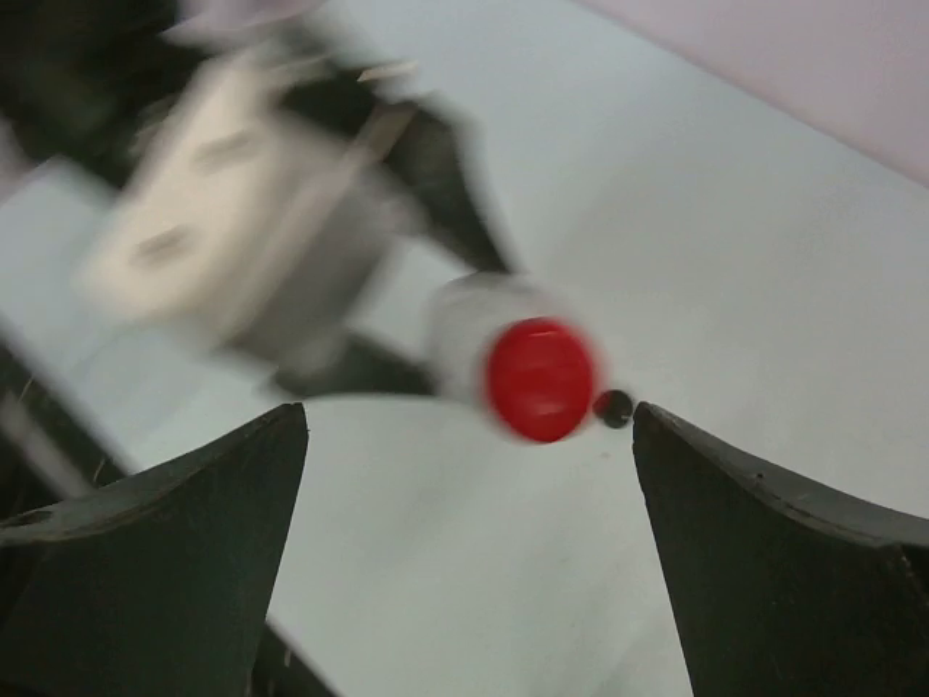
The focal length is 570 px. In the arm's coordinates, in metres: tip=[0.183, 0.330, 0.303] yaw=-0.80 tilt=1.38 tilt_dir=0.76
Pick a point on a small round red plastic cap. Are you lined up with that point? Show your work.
Small round red plastic cap: pixel (540, 376)
Spot straight below the gripper: (462, 568)
Gap right in the picture ≈ 0.018 m
Gap up in the picture ≈ 0.004 m
Picture right, in the arm's axes = (cos(yaw), sin(yaw)) = (cos(-0.80), sin(-0.80)) = (0.697, -0.717)
Picture up, in the arm's axes = (-sin(yaw), cos(yaw)) = (0.717, 0.697)
Move = gap right · picture right + gap up · picture up = 0.018 · (0.697, -0.717) + 0.004 · (0.717, 0.697) = (0.015, -0.010) m
Goal = tip + move = (0.183, 0.330) + (0.015, -0.010) = (0.198, 0.320) m
Length of the move = √(0.015² + (-0.010)²) = 0.018 m
Lined up (within 0.02 m)? 0.018 < 0.02, so yes
